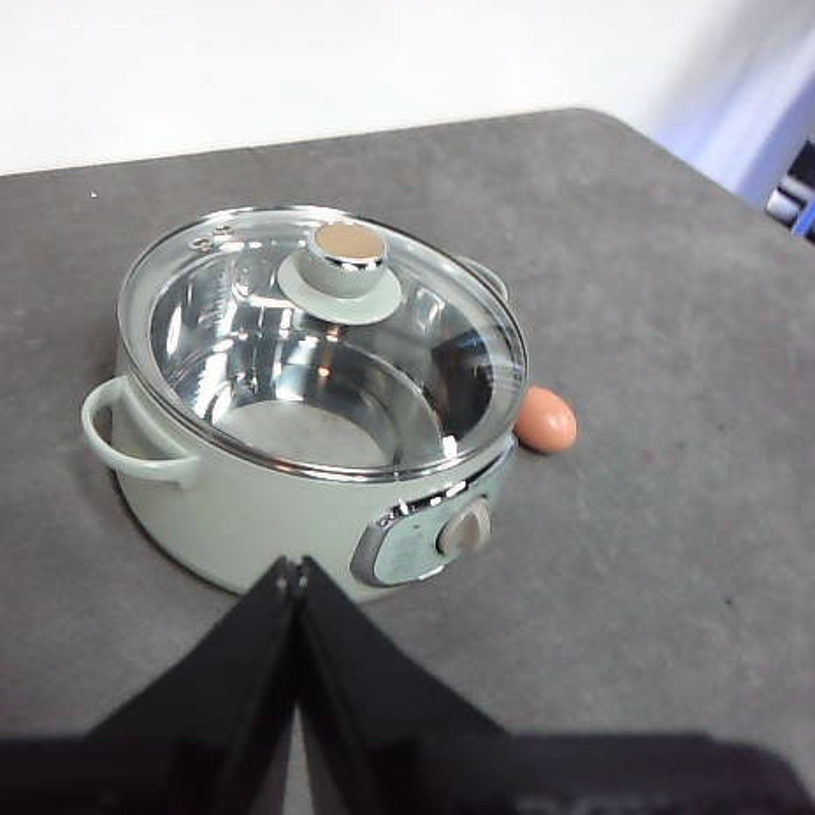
Query: Report fingertip-to-lid at (x=322, y=343) range.
Result: About 446 mm
